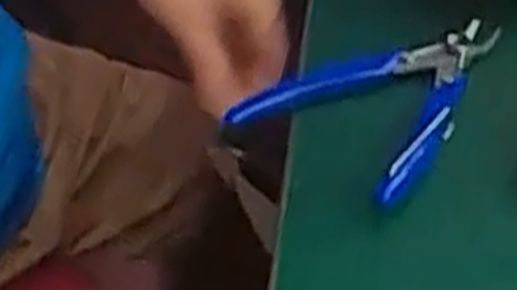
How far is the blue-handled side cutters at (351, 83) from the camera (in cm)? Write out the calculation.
Edges: (476, 19), (380, 210)
Real span ≈ 9.7 cm
Apparent span = sqrt((476 - 380)^2 + (210 - 19)^2) = 214 px
Focal length ≈ 1160 px
Depth = focal length * real span / apparent span = 1160 * 9.7 / 214 = 52.6 cm
